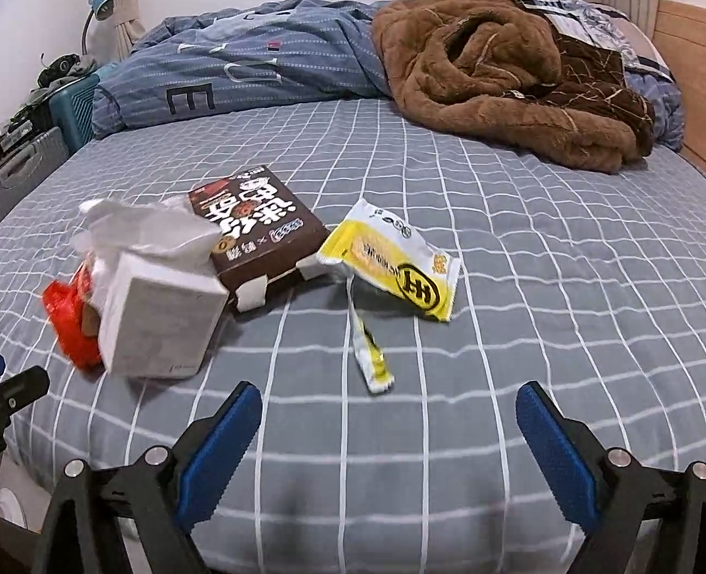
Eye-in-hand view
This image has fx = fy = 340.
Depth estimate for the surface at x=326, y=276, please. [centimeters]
Around 28.4 centimeters
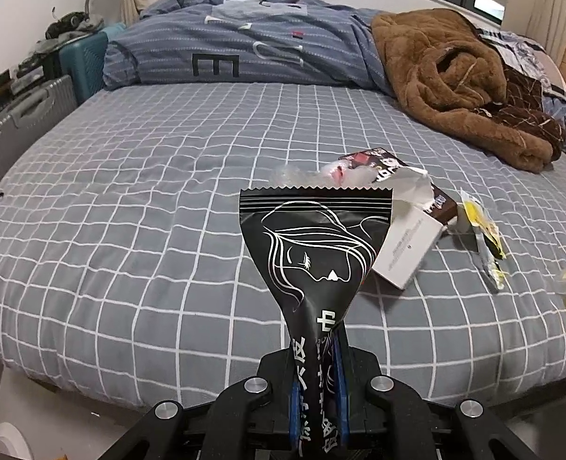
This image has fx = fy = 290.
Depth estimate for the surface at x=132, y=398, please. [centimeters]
Around 23.2 centimeters
